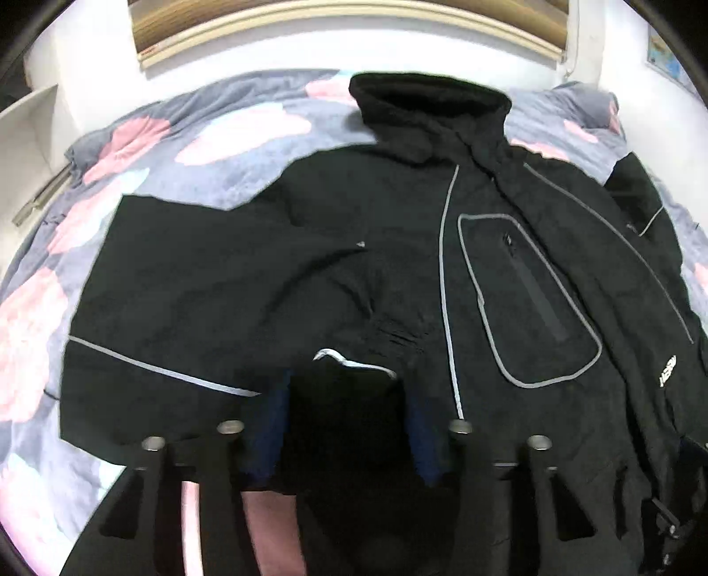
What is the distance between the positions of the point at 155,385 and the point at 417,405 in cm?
14.1

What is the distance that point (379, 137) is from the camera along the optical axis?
13.34 inches

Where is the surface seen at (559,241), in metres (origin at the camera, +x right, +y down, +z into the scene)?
(0.217, -0.063, 0.212)

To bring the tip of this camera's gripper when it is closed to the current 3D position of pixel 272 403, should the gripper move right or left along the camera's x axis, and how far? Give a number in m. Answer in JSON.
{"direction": "left", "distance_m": 0.028}

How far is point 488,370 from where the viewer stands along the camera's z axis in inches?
5.62

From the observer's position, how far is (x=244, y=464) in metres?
0.064

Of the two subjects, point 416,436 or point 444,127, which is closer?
point 416,436

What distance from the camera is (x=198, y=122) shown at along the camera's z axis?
0.464 metres

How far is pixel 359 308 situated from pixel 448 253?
3.52 inches

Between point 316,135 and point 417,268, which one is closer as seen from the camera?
point 417,268

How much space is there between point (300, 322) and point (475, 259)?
14.3 cm

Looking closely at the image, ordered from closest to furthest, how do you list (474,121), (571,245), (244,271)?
(244,271), (571,245), (474,121)

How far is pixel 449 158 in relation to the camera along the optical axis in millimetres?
276

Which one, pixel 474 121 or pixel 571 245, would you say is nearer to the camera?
pixel 571 245

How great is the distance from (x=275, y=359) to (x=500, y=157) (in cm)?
36.1

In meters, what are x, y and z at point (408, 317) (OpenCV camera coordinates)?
(0.037, 0.008, 0.163)

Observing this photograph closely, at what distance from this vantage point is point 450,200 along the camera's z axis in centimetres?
24.1

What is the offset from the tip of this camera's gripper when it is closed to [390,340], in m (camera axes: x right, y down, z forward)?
(0.025, -0.013, 0.025)

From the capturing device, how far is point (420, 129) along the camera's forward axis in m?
0.300

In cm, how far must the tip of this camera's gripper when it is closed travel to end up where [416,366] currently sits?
4.2

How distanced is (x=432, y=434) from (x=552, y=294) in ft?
0.603

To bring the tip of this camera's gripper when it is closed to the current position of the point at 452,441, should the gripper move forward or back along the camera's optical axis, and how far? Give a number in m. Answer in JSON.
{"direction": "back", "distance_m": 0.059}

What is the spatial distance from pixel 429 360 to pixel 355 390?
0.158 ft

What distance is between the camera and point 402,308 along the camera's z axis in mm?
167

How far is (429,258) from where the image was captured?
0.637ft

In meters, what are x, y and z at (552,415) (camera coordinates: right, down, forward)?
(0.125, 0.068, 0.121)

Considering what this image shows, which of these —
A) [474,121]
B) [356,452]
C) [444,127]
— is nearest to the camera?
[356,452]
